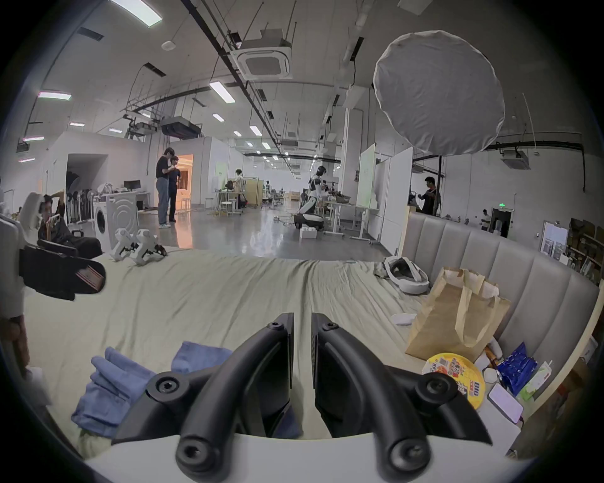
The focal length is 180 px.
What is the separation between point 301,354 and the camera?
39.4 cm

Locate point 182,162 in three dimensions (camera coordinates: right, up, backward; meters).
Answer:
(-4.983, 3.308, -5.927)

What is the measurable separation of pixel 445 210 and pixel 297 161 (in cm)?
669.0

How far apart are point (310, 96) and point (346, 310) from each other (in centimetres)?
711.9

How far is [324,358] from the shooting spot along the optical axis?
75 millimetres

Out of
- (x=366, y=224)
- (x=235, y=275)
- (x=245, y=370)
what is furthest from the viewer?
(x=366, y=224)

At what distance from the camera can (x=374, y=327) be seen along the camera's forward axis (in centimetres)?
50.1

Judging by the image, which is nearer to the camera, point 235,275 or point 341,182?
point 235,275

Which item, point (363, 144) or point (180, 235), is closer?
point (180, 235)

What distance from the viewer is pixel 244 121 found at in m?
6.14

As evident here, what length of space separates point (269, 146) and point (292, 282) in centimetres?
756.7

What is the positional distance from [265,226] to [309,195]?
1.32m

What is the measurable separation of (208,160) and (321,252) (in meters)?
6.08

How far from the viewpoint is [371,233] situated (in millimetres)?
3998

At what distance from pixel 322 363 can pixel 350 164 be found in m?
6.23

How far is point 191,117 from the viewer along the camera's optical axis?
4.99 m

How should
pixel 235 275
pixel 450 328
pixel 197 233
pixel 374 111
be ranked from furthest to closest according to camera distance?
1. pixel 374 111
2. pixel 197 233
3. pixel 235 275
4. pixel 450 328

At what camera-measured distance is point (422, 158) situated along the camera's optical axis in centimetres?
682.3

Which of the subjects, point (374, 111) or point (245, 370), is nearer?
point (245, 370)

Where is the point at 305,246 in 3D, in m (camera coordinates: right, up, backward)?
(0.066, -0.076, -3.096)

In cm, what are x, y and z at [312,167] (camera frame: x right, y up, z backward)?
(42.6, 295.3, -670.3)

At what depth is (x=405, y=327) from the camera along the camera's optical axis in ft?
1.62

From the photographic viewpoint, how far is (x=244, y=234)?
354.2 centimetres
